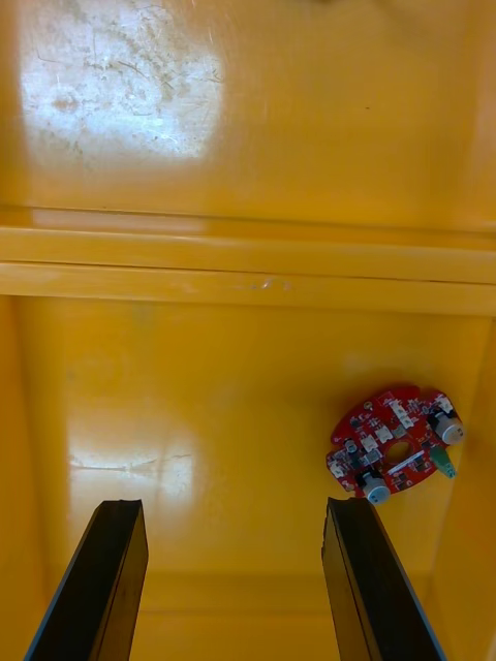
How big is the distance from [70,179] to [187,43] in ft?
0.313

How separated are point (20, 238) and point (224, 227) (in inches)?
3.83

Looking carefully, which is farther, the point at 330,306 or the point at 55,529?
the point at 55,529

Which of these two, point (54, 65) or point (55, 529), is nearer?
point (54, 65)

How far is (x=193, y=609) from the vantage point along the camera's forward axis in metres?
0.323

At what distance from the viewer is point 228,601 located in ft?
1.055

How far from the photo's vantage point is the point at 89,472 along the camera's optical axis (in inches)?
11.15

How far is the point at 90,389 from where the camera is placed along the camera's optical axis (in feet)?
0.869

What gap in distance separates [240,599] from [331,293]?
0.903 ft

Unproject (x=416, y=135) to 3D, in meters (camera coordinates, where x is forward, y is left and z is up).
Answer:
(0.226, -0.100, 0.104)

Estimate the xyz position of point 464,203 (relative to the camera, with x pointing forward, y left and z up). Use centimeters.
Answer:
(23.7, -13.3, 6.9)

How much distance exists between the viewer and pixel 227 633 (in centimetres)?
32.4

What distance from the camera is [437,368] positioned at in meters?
0.266

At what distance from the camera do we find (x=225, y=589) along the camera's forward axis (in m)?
0.317

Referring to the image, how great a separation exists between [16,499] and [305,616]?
0.243 m

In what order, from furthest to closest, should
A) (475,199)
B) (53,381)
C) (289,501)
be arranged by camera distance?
(289,501) → (53,381) → (475,199)

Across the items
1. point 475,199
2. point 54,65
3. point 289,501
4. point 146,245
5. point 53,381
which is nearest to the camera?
point 146,245

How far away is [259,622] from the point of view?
32.5 centimetres

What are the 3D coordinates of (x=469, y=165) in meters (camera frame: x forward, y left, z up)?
(0.231, -0.133, 0.089)

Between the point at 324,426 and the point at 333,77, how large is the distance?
0.211 m

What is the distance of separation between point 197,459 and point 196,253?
6.43 inches

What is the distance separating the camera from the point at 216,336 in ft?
0.840

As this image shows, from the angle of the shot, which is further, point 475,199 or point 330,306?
point 475,199
